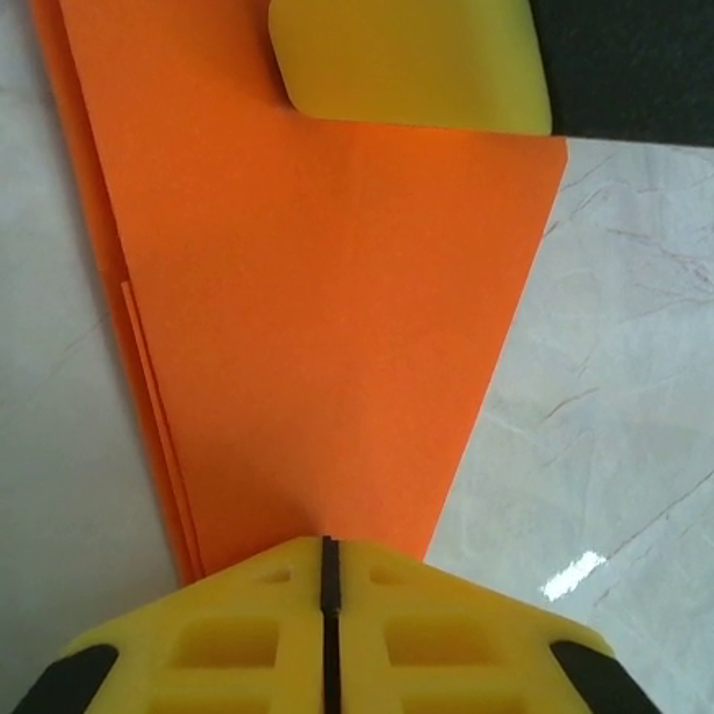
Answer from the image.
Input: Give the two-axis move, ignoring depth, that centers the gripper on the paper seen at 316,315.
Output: left 0.2 cm / up 3.4 cm
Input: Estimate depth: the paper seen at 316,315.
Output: roughly 9.4 cm
